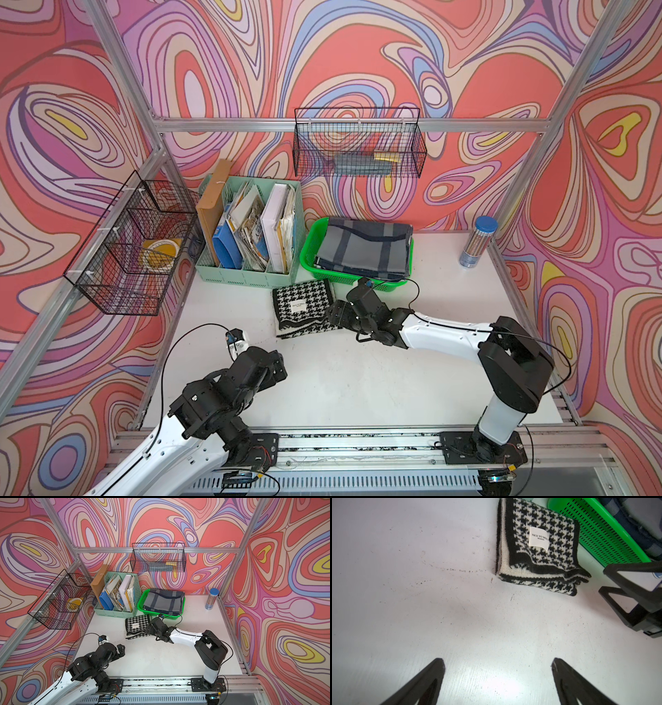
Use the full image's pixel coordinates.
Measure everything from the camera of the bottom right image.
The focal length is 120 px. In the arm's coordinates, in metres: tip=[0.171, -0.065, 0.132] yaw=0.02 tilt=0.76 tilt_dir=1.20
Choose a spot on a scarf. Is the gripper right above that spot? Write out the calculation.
Scarf: at (537, 551)
Going straight down, the gripper lands at: (473, 644)
Gap right in the image ~ 0.112 m
Gap up in the image ~ 0.169 m
Image right, in the arm's axes = (cos(yaw), sin(yaw)) = (cos(0.02), sin(0.02)) = (1.000, 0.020)
Image up, in the arm's axes = (-sin(yaw), cos(yaw)) = (-0.020, 1.000)
Move = gap right * image right + gap up * image up = 0.112 * (1.000, 0.020) + 0.169 * (-0.020, 1.000) = (0.109, 0.171) m
New position = tip + move = (0.171, -0.065) + (0.109, 0.171) = (0.280, 0.106) m
Distance to move = sqrt(0.109**2 + 0.171**2) = 0.203 m
Lined up (within 0.02 m)? 0.203 >= 0.02, so no
